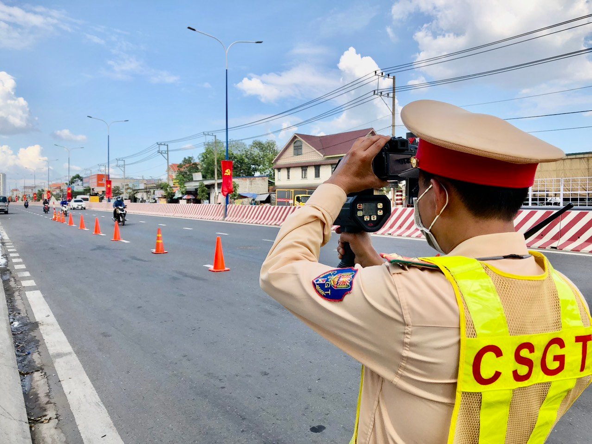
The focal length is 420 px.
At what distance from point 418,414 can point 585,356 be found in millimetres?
465

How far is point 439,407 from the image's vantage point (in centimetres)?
96

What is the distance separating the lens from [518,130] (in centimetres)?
101

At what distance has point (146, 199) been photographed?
78541mm

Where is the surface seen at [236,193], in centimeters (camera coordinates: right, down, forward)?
(-699, -335, 4937)

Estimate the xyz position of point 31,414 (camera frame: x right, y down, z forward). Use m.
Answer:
(-1.87, 1.37, 2.98)

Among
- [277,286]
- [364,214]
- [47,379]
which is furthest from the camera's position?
[47,379]

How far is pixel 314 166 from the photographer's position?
4109 centimetres

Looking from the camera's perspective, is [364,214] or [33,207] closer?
[364,214]

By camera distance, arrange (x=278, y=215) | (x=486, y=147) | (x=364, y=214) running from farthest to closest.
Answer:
1. (x=278, y=215)
2. (x=364, y=214)
3. (x=486, y=147)

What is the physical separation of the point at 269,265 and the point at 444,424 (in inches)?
22.5

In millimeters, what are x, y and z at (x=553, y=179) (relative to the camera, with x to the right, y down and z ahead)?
(10175, -1700, 16649)

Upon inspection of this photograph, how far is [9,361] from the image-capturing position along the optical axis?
367 cm

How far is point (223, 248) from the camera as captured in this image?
11444 millimetres

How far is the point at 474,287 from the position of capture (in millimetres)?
906

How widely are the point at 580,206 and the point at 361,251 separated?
17350mm

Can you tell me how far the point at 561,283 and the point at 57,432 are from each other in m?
3.08

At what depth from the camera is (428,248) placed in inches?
435

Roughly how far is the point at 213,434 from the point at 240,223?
1935cm

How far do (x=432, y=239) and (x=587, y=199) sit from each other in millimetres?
19049

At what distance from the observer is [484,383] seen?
919 mm

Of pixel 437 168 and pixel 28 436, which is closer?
pixel 437 168

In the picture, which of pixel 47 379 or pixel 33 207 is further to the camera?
pixel 33 207
